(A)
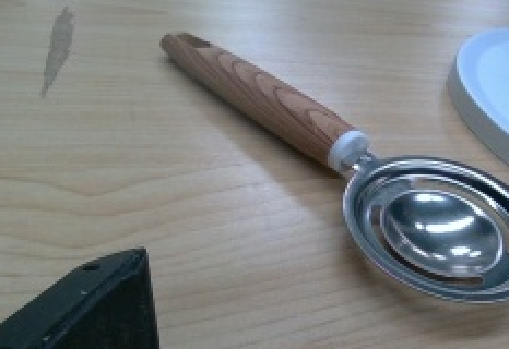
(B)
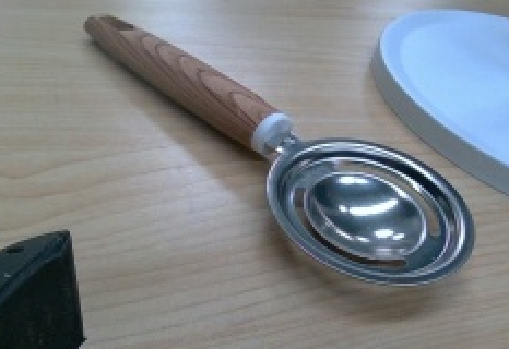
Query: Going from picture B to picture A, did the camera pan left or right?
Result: left
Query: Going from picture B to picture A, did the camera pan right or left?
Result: left
